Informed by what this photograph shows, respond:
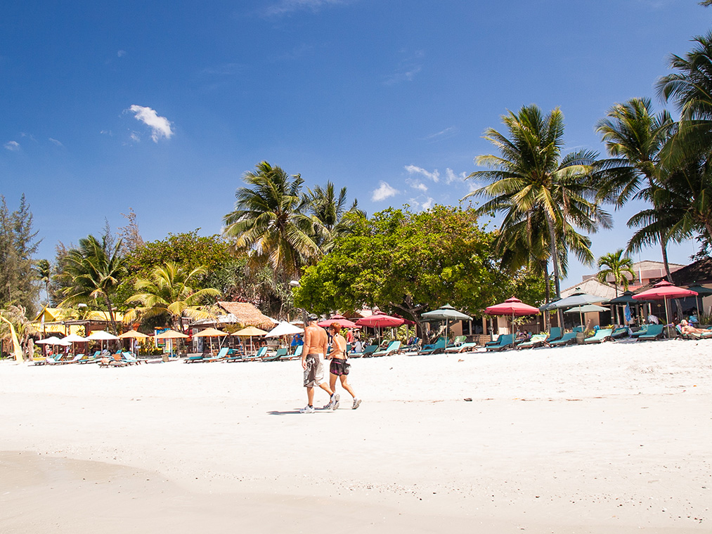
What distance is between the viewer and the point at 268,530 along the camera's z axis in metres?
3.66

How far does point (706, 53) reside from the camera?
17353mm

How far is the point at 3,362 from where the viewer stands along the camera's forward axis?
3016 cm

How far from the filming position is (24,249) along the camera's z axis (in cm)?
4420

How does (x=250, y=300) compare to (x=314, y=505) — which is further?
(x=250, y=300)

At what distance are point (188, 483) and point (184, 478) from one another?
0.62 ft

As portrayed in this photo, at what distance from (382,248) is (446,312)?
510 centimetres

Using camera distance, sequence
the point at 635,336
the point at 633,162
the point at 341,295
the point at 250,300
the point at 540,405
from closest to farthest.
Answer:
the point at 540,405
the point at 635,336
the point at 633,162
the point at 341,295
the point at 250,300

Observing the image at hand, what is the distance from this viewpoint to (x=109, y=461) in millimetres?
5872

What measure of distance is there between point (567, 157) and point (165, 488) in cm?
2222

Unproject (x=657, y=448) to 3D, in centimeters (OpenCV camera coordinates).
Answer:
(297, 179, 521)

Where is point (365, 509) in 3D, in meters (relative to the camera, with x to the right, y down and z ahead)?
(0.07, 1.88, 4.00)

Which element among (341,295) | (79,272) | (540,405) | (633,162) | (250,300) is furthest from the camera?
(250,300)

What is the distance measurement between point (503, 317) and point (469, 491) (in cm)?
3499

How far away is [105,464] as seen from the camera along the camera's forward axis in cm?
577

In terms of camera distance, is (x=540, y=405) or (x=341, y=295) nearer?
(x=540, y=405)

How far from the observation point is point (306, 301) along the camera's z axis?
26615mm

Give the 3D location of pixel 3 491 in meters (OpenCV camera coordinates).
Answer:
(-3.48, 2.22, 4.99)

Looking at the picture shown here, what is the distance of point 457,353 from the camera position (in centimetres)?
1978

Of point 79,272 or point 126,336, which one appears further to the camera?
point 79,272

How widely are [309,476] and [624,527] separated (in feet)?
8.66

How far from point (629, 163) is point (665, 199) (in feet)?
7.50

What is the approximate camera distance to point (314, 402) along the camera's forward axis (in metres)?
9.49
